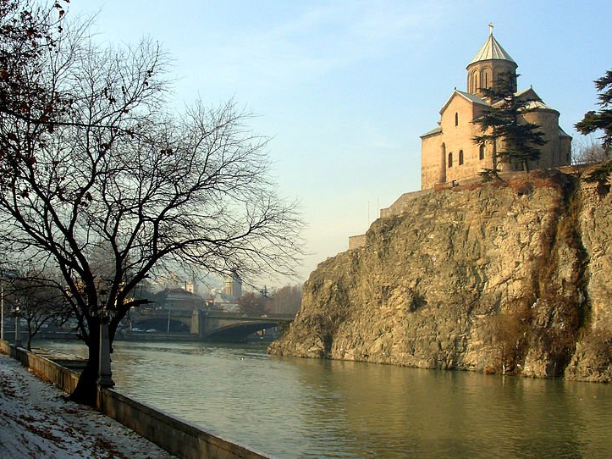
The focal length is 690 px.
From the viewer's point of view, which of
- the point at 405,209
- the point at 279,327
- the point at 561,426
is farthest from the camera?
the point at 279,327

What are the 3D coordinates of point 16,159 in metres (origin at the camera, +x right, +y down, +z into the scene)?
(-4.48, -1.08, 10.70)

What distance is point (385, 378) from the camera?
141 feet

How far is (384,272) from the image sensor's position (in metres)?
60.5

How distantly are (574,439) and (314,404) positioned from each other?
1116cm

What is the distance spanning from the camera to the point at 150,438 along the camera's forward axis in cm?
1365

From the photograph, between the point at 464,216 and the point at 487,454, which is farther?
the point at 464,216

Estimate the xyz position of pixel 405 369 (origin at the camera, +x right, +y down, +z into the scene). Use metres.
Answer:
(7.36, 10.32, 50.96)

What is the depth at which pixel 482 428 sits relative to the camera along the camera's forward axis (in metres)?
24.4

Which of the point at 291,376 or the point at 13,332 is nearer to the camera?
the point at 291,376

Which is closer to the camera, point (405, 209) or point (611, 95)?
point (611, 95)

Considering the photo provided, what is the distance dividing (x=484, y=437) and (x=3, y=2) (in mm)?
19152

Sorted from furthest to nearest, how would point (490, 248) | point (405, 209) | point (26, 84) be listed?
point (405, 209) → point (490, 248) → point (26, 84)

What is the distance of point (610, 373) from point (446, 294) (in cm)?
1464

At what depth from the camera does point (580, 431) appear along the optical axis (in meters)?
24.4

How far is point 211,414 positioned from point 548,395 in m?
18.7

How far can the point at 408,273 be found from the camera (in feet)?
190

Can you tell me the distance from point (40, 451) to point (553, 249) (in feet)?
146

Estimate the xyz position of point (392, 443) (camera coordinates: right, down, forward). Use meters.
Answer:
(2.66, 6.57, 21.28)

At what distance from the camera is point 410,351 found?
53.9 m

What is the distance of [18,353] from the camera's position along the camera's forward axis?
33901 millimetres

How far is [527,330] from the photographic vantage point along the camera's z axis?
155ft

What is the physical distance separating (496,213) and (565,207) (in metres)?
5.36
